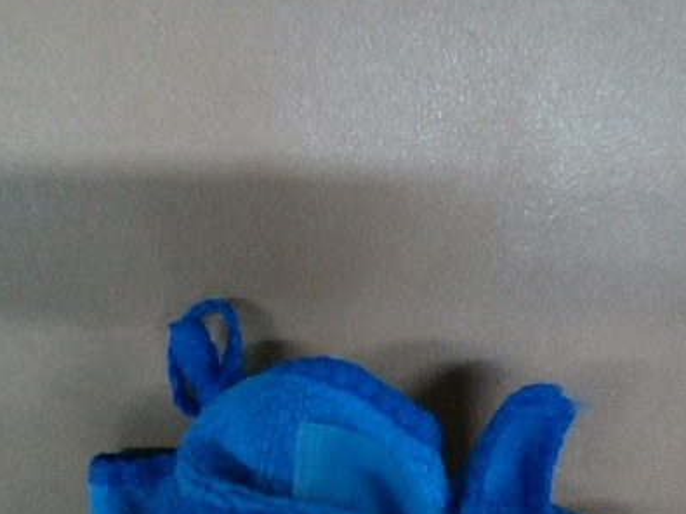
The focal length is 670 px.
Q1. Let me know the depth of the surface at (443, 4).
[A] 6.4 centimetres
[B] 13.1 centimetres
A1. B

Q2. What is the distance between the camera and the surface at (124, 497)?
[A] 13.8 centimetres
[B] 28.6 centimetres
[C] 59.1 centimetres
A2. A

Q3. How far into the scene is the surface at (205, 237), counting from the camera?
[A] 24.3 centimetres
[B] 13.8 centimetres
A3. B

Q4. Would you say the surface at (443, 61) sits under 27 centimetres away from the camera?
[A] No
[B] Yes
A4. B

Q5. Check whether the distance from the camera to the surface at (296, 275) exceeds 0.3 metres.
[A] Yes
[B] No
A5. B

